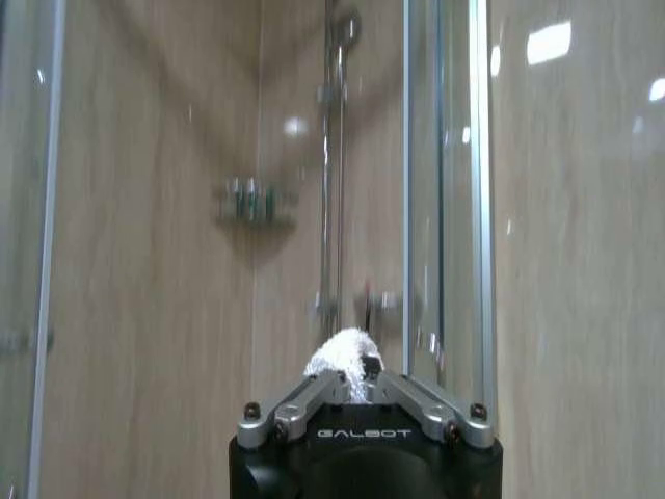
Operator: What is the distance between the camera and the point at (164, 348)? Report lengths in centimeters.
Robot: About 103.1cm.
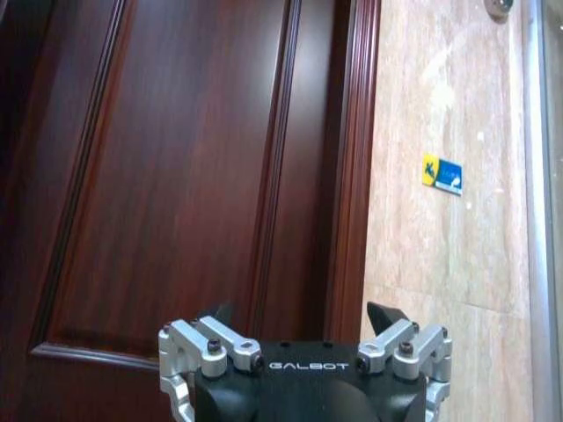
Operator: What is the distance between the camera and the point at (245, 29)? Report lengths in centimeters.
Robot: About 76.8cm.
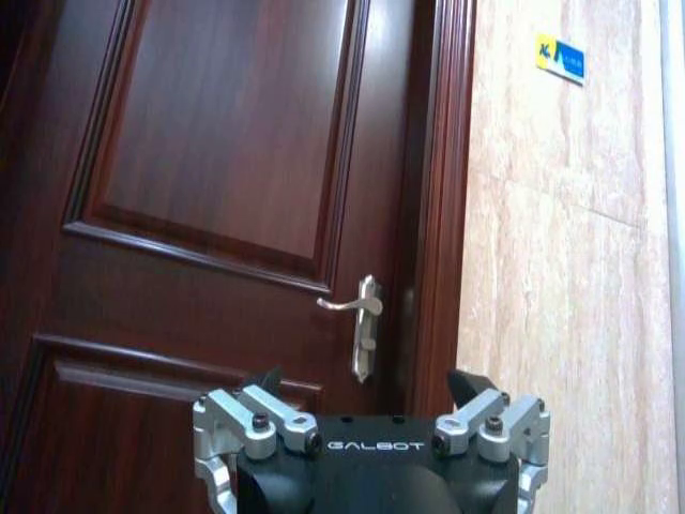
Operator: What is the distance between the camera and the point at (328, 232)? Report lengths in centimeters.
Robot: About 65.9cm.
